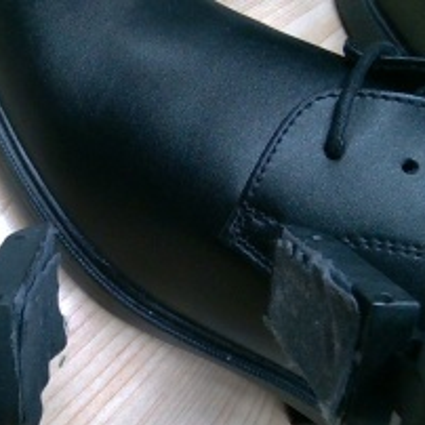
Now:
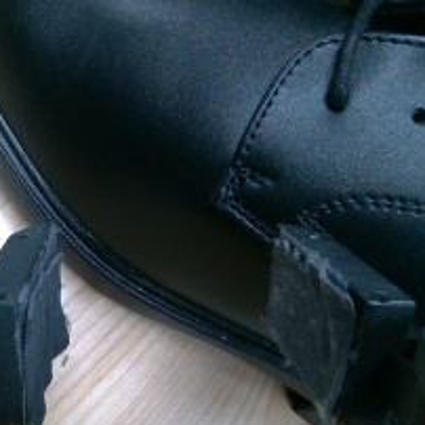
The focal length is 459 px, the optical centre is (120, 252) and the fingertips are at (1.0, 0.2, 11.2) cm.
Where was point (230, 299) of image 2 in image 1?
[235, 323]
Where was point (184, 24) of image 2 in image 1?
[195, 72]
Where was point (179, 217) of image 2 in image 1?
[189, 249]
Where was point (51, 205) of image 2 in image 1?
[64, 227]
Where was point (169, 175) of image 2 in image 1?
[180, 210]
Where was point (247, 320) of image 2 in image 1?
[250, 343]
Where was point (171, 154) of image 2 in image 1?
[182, 191]
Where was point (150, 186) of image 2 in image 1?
[162, 219]
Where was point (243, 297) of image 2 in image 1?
[248, 323]
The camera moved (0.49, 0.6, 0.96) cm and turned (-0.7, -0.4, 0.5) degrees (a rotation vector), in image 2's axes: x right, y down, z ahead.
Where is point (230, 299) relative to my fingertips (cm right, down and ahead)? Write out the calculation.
Same point in image 1: (235, 323)
Lens distortion: small
With the camera's turn undone = (235, 323) rotated by (0.7, 0.4, -0.5) degrees = (239, 316)
Disparity in y = 316 - 299 = 17 px
Pixels from centre = 316 - 252 = 64 px
Depth = (focal length * move down - pixels from centre * move ahead) / disparity = (459 * 0.6 - 64 * 0.96) / 17 = (275.4 - 61.44) / 17 = 213.96 / 17 = 12.6 cm
Right of the camera = (x - centre x) * depth / focal length = (230 - 120) * 12.6 / 459 = 3.0 cm
Down from the camera = (y - centre y) * depth / focal length = (299 - 252) * 12.6 / 459 = 1.3 cm
Offset = (right, down, depth) - fingertips = (3.0, 1.3, 12.6) - (1.0, 0.2, 11.2) = (2.0, 1.1, 1.4) cm
Is that point where the fingertips would close? maybe
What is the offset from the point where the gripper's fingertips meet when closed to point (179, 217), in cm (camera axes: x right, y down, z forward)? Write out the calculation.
Same point in image 1: (189, 249)
Lens distortion: small
With the camera's turn undone = (189, 249) rotated by (0.7, 0.4, -0.5) degrees = (192, 243)
Disparity in y = 243 - 217 = 26 px
Pixels from centre = 243 - 252 = -9 px
Depth = (focal length * move down - pixels from centre * move ahead) / disparity = (459 * 0.6 - (-9) * 0.96) / 26 = (275.4 - (-8.64)) / 26 = 284.04 / 26 = 10.9 cm
Right of the camera = (x - centre x) * depth / focal length = (179 - 120) * 10.9 / 459 = 1.4 cm
Down from the camera = (y - centre y) * depth / focal length = (217 - 252) * 10.9 / 459 = -0.8 cm
Offset = (right, down, depth) - fingertips = (1.4, -0.8, 10.9) - (1.0, 0.2, 11.2) = (0.4, -1.0, -0.3) cm
Is that point where the fingertips would close? maybe
